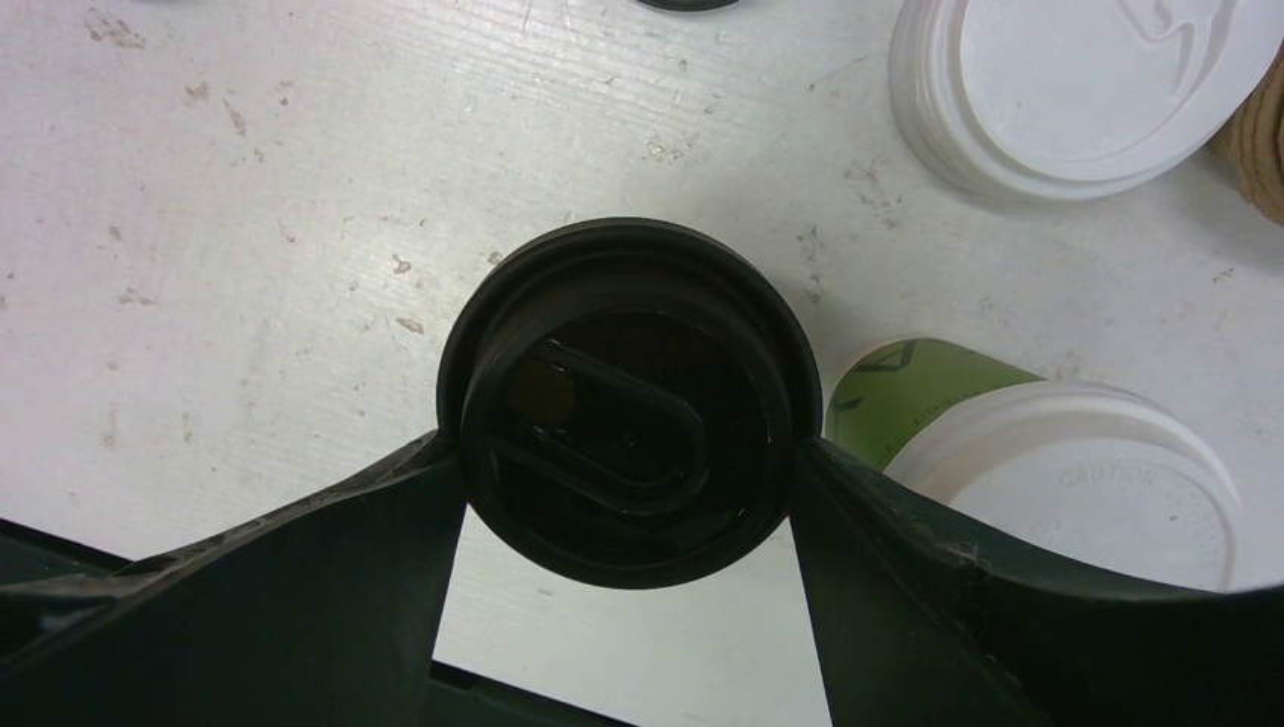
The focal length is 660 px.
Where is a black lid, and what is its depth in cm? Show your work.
Pixel: (630, 386)
Edge pixels: (451, 331), (790, 468)
Apparent size = sqrt((790 - 451)^2 + (468 - 331)^2) = 366 px
Real size ≈ 7.8 cm
Depth = focal length * real size / apparent size = 660 * 7.8 / 366 = 14.1 cm
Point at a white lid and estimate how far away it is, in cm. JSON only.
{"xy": [1068, 462], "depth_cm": 13.9}
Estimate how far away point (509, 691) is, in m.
0.315
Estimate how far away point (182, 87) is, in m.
0.241
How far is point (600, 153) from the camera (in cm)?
24.0
